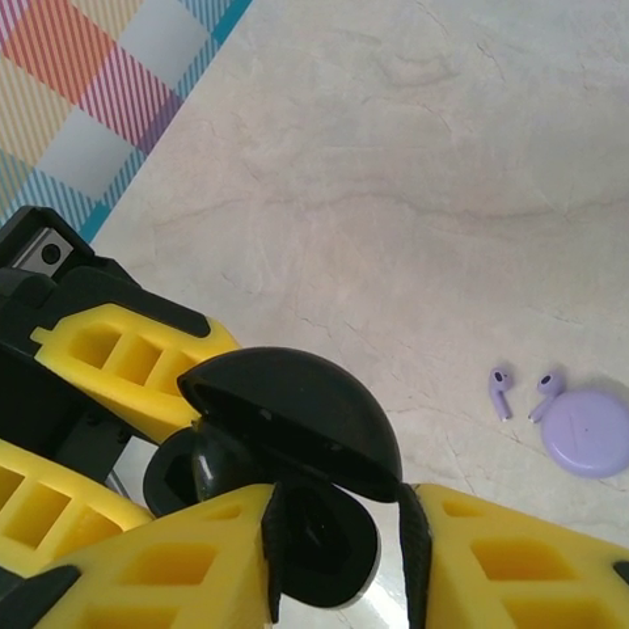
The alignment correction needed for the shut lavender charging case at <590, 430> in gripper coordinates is 137 millimetres right and 105 millimetres down.
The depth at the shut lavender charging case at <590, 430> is 277 millimetres.
